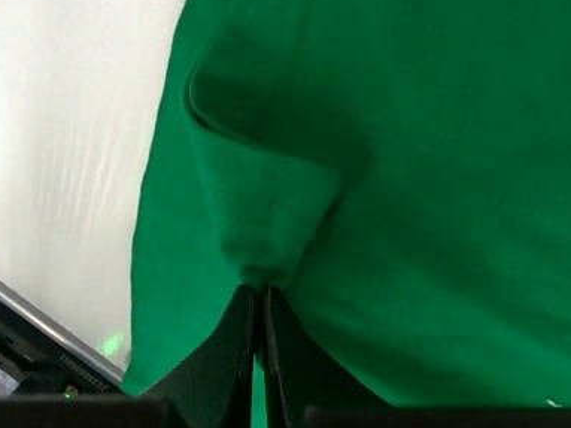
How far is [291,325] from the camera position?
0.116 meters

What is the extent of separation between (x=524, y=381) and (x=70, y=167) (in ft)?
0.582

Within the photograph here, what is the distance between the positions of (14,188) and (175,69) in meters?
0.127

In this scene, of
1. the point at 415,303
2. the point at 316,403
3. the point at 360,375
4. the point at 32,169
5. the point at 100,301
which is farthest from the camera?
the point at 100,301

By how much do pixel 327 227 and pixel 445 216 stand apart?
3.6 cm

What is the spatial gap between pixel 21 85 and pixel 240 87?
100 mm

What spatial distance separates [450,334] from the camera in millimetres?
176

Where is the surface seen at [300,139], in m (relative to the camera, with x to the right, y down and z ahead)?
(0.004, -0.020, 0.161)

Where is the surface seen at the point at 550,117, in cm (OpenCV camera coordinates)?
(5.7, -2.1, 12.7)

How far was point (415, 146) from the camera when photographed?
0.478 ft

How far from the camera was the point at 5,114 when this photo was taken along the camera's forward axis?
22.5 cm

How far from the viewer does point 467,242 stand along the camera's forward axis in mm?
154

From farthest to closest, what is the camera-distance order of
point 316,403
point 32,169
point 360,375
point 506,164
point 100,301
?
point 100,301, point 32,169, point 360,375, point 506,164, point 316,403

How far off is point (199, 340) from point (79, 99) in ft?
0.365

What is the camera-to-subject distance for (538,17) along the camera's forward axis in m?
0.116

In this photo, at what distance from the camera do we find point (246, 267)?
0.559 ft

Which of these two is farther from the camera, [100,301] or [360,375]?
[100,301]

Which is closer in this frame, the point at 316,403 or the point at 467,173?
the point at 316,403

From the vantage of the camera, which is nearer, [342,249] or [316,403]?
[316,403]

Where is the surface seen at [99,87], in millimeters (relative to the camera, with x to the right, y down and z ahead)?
(-61, -42, 192)

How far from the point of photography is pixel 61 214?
0.820 ft

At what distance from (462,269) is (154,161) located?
0.106 meters

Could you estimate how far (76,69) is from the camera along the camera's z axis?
0.629 feet
